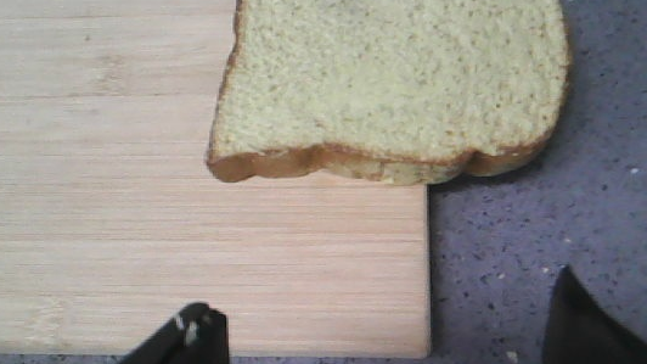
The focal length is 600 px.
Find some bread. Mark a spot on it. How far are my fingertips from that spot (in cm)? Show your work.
Where the fingertips would meet: at (386, 341), depth ≈ 11.7 cm
Bread: at (393, 63), depth ≈ 24.4 cm
Forward = object depth - fingertip depth = 24.4 - 11.7 = 12.7 cm
Right of the fingertips ≈ 0.6 cm
Down from the fingertips ≈ -7.8 cm
Total distance = √(forward² + right² + down²) = √(12.7² + 0.6² + (-7.8)²) = 14.9 cm
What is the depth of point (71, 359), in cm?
23.9
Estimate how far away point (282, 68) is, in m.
0.249
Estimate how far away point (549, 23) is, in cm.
24.8
